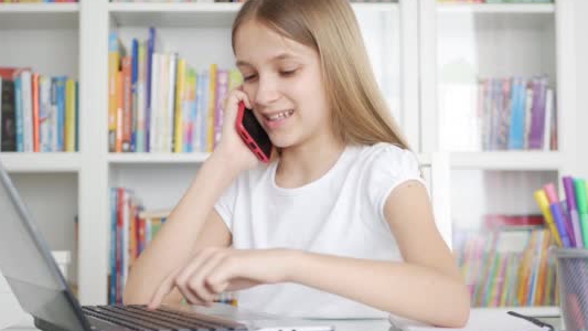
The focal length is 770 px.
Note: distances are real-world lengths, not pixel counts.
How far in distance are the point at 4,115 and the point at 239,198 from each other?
3.75 ft

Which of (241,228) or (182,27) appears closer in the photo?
(241,228)

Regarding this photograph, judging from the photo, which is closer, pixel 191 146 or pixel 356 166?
pixel 356 166

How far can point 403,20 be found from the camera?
2.31 metres

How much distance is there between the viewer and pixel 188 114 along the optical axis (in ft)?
7.68

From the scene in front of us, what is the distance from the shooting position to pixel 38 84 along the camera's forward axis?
2.36m

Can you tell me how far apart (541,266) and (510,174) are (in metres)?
0.29

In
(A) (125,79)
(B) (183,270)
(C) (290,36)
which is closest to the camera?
(B) (183,270)

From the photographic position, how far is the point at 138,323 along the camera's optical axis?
72 cm

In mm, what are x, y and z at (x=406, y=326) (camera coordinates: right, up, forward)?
(120, -171, 822)

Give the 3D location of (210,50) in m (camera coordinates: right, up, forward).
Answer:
(-0.28, 0.38, 2.56)

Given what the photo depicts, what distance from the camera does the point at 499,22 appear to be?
241 cm

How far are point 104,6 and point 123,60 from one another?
0.55 ft

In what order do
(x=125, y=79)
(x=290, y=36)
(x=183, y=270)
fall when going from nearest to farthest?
(x=183, y=270) < (x=290, y=36) < (x=125, y=79)

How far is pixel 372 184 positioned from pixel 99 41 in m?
1.28

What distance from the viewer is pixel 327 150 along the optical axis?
146 cm

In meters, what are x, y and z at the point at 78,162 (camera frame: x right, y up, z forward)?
(-0.64, 0.01, 2.27)

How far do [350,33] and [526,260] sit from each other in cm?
126

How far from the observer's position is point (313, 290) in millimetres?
1308

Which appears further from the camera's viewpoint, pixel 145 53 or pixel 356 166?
pixel 145 53

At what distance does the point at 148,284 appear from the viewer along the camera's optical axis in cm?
124

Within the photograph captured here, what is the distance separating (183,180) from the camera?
2.55m

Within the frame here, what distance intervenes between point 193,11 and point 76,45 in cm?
48
